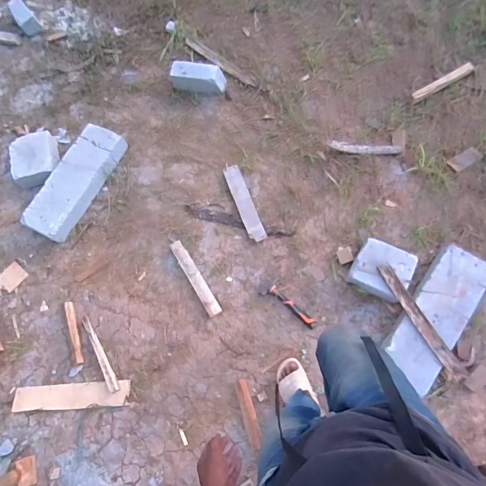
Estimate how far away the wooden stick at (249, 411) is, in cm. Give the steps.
Endpoints: (240, 378), (258, 449)
Physical size ≈ 29.3 cm
Apparent size = sqrt((258 - 240)^2 + (449 - 378)^2) = 73 px
Focal length ≈ 340 px
Depth = focal length * physical size / apparent size = 340 * 29.3 / 73 = 136.5 cm
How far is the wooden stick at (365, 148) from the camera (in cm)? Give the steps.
Endpoints: (329, 146), (401, 152)
Physical size ≈ 35.0 cm
Apparent size = sqrt((401 - 329)^2 + (152 - 146)^2) = 72 px
Depth = focal length * physical size / apparent size = 340 * 35.0 / 72 = 165.3 cm
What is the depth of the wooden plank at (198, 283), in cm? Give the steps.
Endpoints: (174, 242), (216, 315)
Physical size ≈ 37.5 cm
Apparent size = sqrt((216 - 174)^2 + (315 - 242)^2) = 84 px
Depth = focal length * physical size / apparent size = 340 * 37.5 / 84 = 151.8 cm
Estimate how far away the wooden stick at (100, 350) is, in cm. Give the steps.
Endpoints: (85, 315), (115, 392)
Physical size ≈ 35.6 cm
Apparent size = sqrt((115 - 85)^2 + (392 - 315)^2) = 83 px
Depth = focal length * physical size / apparent size = 340 * 35.6 / 83 = 145.8 cm
